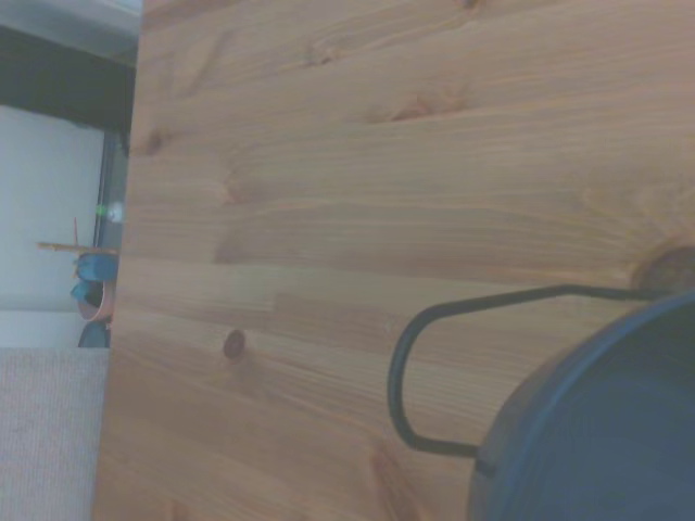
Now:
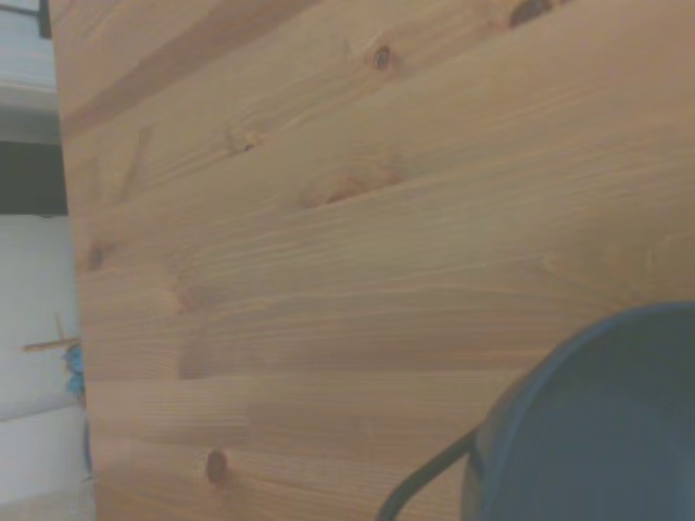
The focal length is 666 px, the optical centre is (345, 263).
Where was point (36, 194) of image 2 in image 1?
[80, 97]
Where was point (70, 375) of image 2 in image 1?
[76, 280]
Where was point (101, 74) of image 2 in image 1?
out of view
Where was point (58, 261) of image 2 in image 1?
[85, 168]
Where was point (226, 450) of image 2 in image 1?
[247, 331]
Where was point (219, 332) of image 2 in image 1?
[262, 226]
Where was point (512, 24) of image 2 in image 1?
out of view
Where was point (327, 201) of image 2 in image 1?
[391, 118]
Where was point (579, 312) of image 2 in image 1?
[601, 241]
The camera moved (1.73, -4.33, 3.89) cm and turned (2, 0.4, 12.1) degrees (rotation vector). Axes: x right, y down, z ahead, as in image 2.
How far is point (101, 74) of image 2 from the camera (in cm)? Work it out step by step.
In image 1: out of view, so can't triangulate
Estimated depth ≈ 54.1 cm
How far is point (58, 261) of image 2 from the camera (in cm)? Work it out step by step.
In image 1: (85, 168)
Lens distortion: small
With the camera's turn undone = (85, 168) rotated by (-2, -0.4, -12.1) degrees = (69, 248)
Shift in y = 248 - 261 = -13 px
Pixels from centre = 248 - 263 = -15 px
Depth = (focal length · move down - pixels from centre · move ahead) / shift = (666 · (-4.33) - (-15) · 3.89) / (-13) = (-2883.78 - (-58.35)) / (-13) = -2825.43 / (-13) = 217.3 cm
